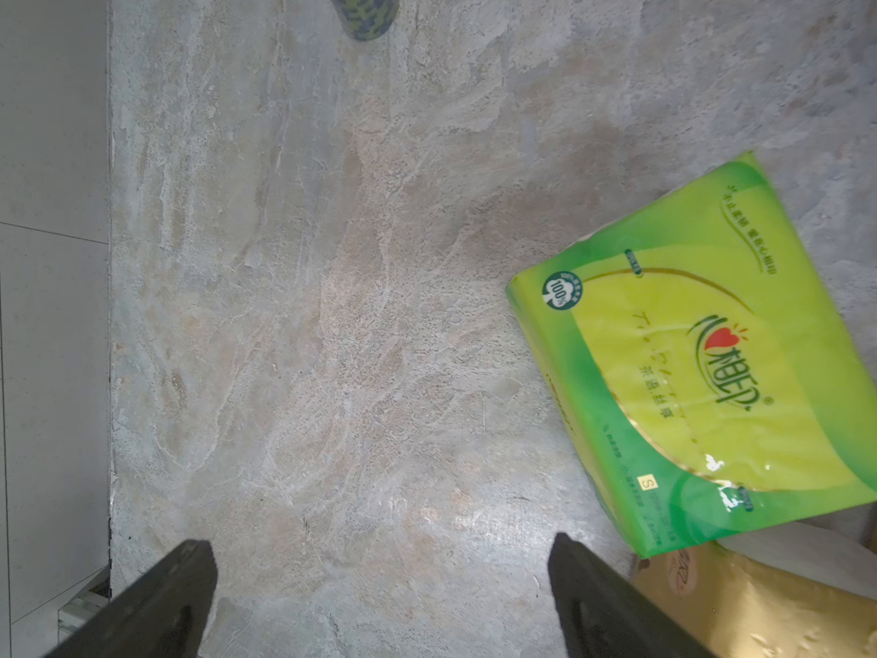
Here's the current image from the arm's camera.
> Measure the sideways offset of the green pack at (724, 414) from the jaws. Tell me briefly.
Around 5.2 in to the right.
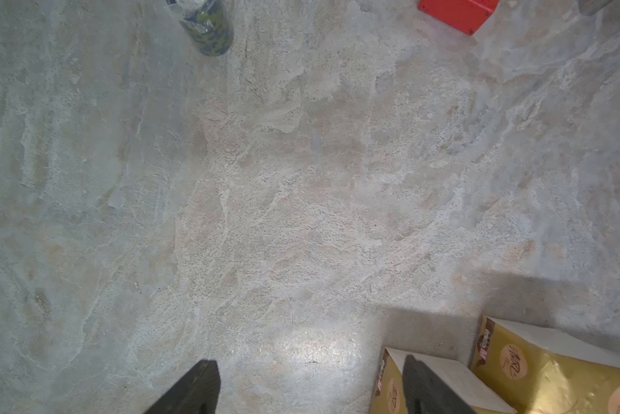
> Measure the sideways offset of the red block at (464, 14) from the jaws. Tell me briefly.
Around 5.2 in to the right.
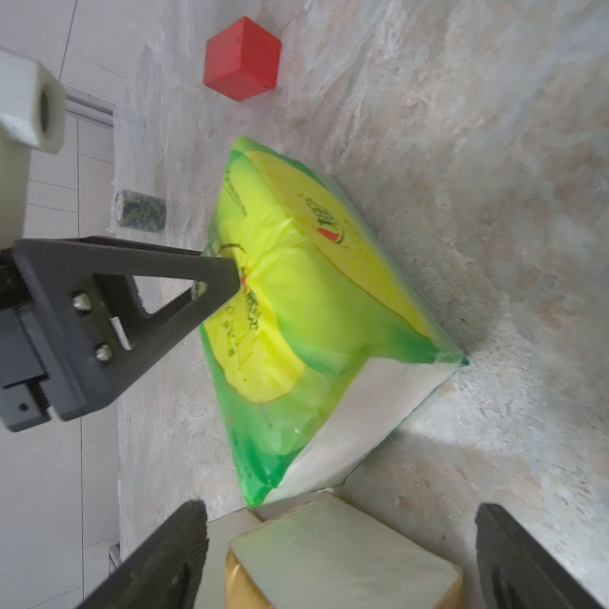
> Measure the sideways offset of the small red block at (243, 47) from the jaws. Tell me briefly.
Around 2.6 in to the left.
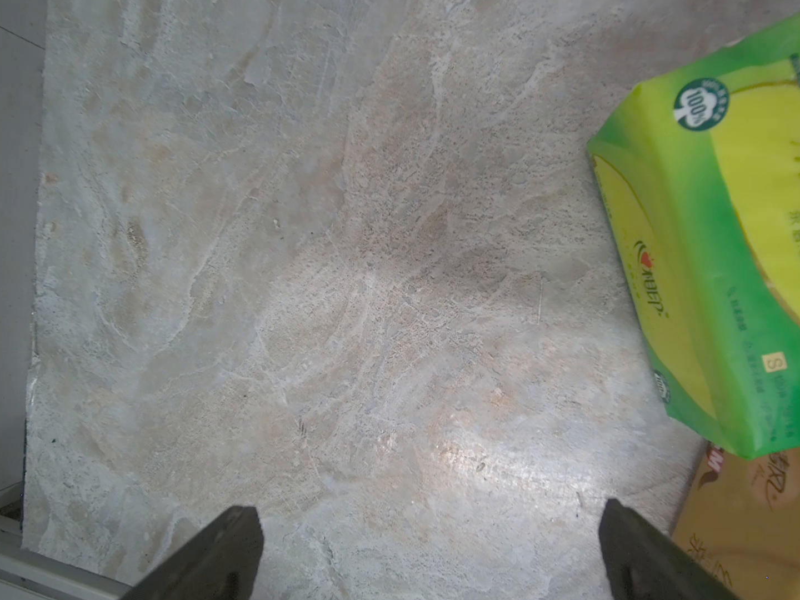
> Measure the sideways offset of the green pack at (785, 163) from the jaws. Tell me briefly.
Around 4.3 in to the right.
